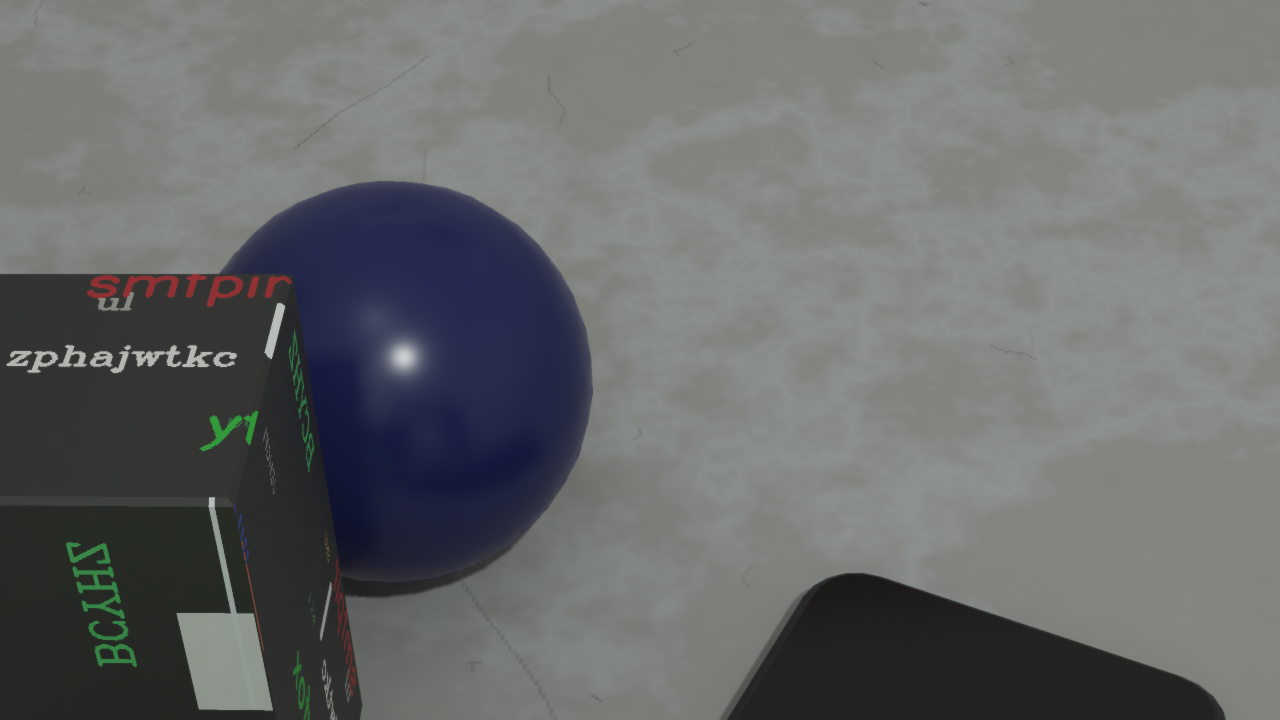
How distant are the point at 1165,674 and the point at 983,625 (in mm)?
29

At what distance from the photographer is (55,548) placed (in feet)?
0.904

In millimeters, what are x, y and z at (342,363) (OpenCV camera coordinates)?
(-45, 1, 339)

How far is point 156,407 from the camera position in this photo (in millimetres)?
283

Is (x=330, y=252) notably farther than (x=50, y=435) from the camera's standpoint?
Yes

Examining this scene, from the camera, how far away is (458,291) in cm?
34.5

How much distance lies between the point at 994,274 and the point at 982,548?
0.254 ft

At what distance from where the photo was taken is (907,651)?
35.7 centimetres

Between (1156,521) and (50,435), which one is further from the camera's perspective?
(1156,521)

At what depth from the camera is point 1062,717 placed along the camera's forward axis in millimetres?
345

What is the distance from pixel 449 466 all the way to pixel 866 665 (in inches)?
2.89

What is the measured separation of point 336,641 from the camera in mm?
338

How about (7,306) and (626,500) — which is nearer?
(7,306)

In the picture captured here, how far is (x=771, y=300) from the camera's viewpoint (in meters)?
0.439

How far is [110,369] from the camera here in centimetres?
28.9

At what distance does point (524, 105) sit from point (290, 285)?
0.199 metres

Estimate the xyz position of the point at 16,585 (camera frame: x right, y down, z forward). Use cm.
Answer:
(-7.8, 2.8, 28.0)
